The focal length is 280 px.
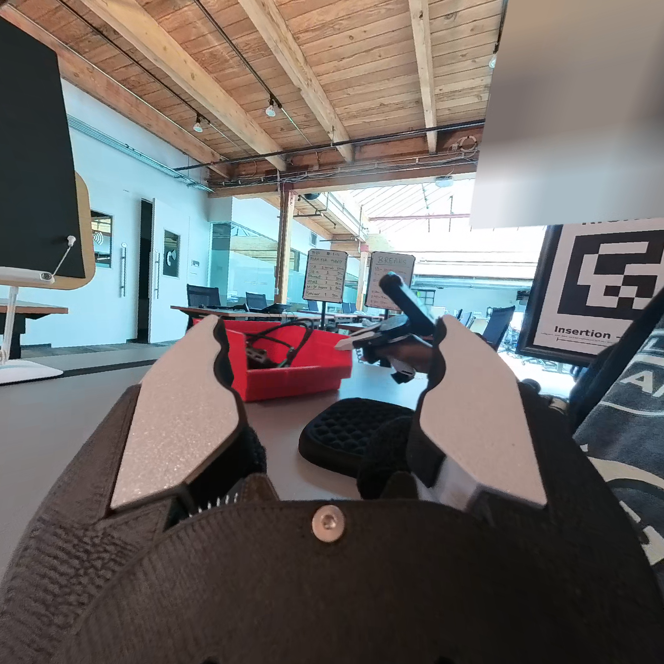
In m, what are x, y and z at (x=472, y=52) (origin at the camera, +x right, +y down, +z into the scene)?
(1.367, -2.721, 2.715)

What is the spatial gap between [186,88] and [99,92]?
1255mm

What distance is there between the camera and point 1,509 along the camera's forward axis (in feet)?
0.596

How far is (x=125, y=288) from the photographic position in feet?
14.683

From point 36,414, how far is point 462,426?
1.480ft

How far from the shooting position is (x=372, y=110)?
362.9 centimetres

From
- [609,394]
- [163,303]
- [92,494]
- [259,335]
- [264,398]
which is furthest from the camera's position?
[163,303]

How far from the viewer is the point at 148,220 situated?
184.13 inches

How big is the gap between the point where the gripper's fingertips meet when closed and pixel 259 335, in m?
0.500

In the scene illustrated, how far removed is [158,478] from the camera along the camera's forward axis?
60 millimetres

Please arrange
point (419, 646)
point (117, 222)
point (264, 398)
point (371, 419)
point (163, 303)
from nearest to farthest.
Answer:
point (419, 646)
point (371, 419)
point (264, 398)
point (117, 222)
point (163, 303)

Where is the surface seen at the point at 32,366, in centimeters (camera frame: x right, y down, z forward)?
(-52.8, 6.0, 49.1)

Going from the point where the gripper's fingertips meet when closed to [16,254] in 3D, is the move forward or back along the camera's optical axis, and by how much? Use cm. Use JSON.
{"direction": "forward", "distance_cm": 28.6}

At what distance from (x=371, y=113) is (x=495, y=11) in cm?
159.5

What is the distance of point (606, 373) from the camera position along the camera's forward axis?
239 millimetres

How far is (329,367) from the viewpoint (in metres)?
0.486

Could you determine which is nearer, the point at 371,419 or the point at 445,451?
the point at 445,451

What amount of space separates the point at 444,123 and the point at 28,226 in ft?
15.315

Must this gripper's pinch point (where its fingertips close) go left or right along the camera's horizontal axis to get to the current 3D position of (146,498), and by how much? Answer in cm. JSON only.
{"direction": "left", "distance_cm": 3.7}

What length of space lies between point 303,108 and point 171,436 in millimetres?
4731

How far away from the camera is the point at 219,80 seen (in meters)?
3.371

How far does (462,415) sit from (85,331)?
17.765 feet

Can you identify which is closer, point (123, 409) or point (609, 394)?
point (123, 409)

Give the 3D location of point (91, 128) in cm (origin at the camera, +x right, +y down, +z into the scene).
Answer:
(-313.0, -264.4, 362.6)

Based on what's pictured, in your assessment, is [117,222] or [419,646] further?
[117,222]

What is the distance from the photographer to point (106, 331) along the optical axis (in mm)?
4317

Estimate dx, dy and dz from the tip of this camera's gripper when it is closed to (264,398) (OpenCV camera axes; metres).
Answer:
(-0.104, 0.113, 0.285)
